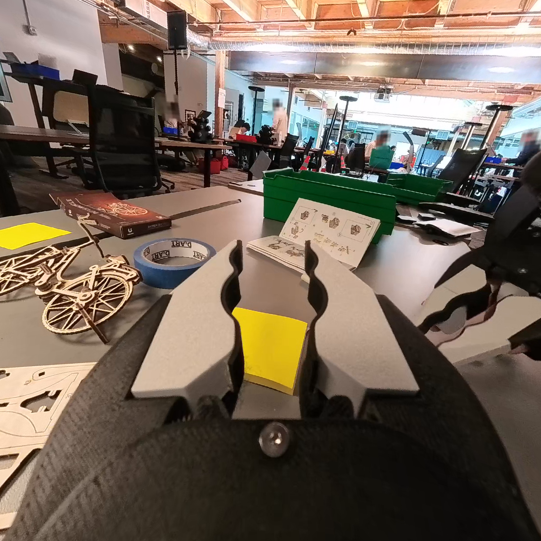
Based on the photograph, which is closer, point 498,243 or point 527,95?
point 498,243

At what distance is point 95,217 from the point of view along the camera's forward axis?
16.24 inches

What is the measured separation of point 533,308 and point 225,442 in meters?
0.245

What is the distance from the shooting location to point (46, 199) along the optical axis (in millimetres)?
2628

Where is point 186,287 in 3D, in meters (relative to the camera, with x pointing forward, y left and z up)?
(0.098, 0.033, -0.006)

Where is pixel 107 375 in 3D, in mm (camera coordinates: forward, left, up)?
(67, 43, -27)

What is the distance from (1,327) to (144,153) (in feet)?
7.085

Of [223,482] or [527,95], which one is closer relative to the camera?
[223,482]

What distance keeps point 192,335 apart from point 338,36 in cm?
682.9

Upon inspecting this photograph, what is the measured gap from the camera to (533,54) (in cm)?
375.5

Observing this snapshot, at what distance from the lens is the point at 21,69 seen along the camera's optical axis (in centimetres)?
299.4

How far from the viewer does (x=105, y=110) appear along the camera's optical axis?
1645 mm

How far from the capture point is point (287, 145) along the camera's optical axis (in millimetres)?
4423

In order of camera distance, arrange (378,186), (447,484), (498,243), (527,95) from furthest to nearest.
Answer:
(527,95), (378,186), (498,243), (447,484)

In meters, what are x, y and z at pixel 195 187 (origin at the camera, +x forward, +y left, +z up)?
(3.969, 1.184, 1.328)

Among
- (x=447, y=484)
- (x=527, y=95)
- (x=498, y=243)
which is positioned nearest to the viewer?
(x=447, y=484)

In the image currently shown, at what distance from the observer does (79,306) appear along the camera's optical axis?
0.681ft

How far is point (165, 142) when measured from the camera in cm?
252.5

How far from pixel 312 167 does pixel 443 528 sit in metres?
4.874

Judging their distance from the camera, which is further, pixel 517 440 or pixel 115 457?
pixel 517 440

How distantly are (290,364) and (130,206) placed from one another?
0.445m

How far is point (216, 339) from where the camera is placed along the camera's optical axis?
0.077 m

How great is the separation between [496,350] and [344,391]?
192 mm
